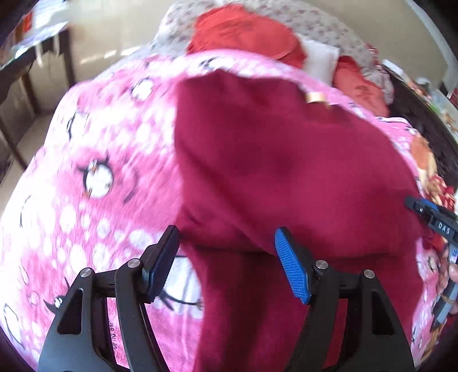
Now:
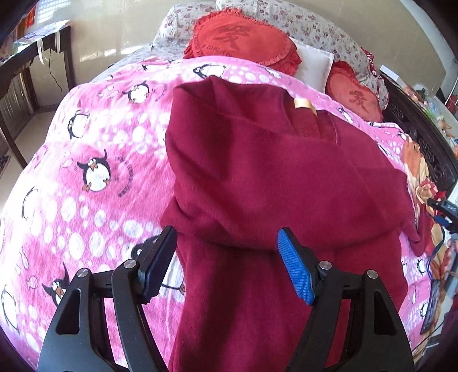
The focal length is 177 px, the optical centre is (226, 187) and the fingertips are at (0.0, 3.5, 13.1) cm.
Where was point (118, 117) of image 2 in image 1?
[121, 115]
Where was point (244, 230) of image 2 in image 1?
[256, 232]
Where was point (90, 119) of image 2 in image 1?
[90, 119]
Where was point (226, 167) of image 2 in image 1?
[240, 166]
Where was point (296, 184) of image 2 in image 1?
[309, 182]
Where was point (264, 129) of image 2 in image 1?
[277, 124]
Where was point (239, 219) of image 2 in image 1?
[250, 220]
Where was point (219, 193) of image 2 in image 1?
[230, 194]
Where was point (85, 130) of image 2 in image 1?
[85, 130]
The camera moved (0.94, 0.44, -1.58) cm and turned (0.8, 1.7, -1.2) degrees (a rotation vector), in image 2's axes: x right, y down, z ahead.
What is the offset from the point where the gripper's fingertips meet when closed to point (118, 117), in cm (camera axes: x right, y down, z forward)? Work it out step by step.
Match in image 1: (121, 115)
Lens distortion: too large to triangulate
Depth by eye ≈ 18.8 cm
Right of the camera ≈ -14.2 cm
Down from the camera ≈ -9.2 cm
Offset = (right, down, depth) − fingertips = (-14.2, -9.2, 18.8) − (0.0, 3.5, 13.1) = (-14.2, -12.7, 5.7) cm
Is that point where the fingertips would close? no
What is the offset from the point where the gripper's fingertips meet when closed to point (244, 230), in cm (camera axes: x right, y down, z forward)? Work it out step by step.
Match in image 1: (256, 232)
Lens distortion: small
Corrected for the turn = (256, 232) rotated by (-0.8, -1.7, 1.2) degrees = (250, 235)
Shift in x = 250 − 244 = 6 px, too small to triangulate
Depth by eye ≈ 14.4 cm
Right of the camera = (x − centre x) × depth / focal length = (244 − 226) × 14.4 / 177 = 1.5 cm
Down from the camera = (y − centre y) × depth / focal length = (230 − 187) × 14.4 / 177 = 3.5 cm
Offset = (right, down, depth) − fingertips = (1.5, 3.5, 14.4) − (0.0, 3.5, 13.1) = (1.5, 0.0, 1.3) cm
Is that point where the fingertips would close? maybe
